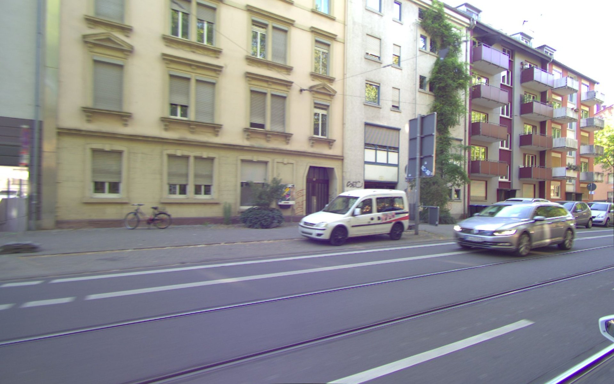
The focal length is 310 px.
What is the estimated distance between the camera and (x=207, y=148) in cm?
1447

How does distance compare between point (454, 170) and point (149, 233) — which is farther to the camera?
point (454, 170)

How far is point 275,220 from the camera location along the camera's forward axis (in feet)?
44.9

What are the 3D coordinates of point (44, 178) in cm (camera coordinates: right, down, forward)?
(-966, -55, 1149)

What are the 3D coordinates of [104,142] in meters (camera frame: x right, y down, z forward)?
(-8.09, -1.96, 12.40)

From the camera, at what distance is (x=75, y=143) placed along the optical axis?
1198 centimetres

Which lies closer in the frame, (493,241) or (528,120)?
(493,241)

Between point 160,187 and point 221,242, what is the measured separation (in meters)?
5.74

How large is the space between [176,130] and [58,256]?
7653mm

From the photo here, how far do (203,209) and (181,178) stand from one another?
5.32 feet

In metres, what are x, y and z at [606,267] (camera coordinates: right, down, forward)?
(6.64, 1.57, 7.04)

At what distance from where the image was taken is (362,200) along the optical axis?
12.6 m

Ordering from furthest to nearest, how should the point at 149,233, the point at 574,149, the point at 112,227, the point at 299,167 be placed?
the point at 574,149, the point at 299,167, the point at 112,227, the point at 149,233

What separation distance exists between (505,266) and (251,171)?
1166 cm

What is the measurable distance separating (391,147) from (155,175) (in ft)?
46.7

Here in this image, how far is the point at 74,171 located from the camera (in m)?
12.0

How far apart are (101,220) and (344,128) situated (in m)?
12.7

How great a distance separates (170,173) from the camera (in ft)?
45.3

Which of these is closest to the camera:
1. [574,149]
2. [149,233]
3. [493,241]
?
[493,241]

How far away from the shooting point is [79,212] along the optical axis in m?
12.1

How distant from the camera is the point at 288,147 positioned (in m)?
16.5

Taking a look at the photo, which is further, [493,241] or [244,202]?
[244,202]

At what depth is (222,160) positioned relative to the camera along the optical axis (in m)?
14.8
